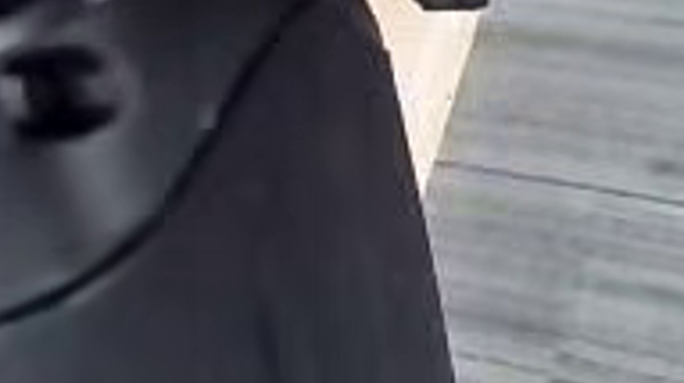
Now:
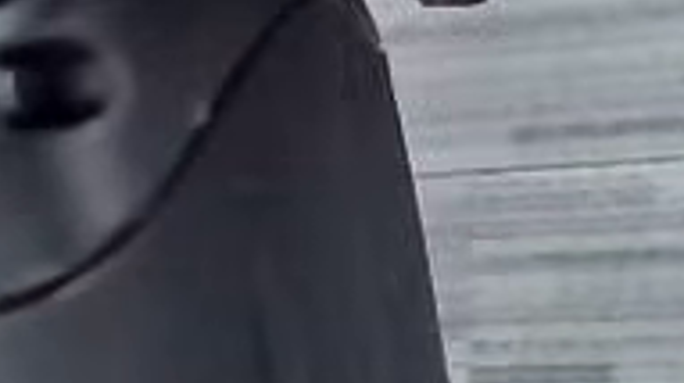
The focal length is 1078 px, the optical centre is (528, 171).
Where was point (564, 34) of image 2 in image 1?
out of view
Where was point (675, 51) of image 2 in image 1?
out of view
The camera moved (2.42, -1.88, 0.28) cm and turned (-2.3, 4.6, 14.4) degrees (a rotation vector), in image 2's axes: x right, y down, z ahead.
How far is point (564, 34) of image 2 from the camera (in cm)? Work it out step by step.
In image 1: out of view, so can't triangulate
Depth ~ 65.6 cm
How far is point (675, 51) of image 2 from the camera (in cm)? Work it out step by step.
In image 1: out of view, so can't triangulate
Depth ~ 63.3 cm
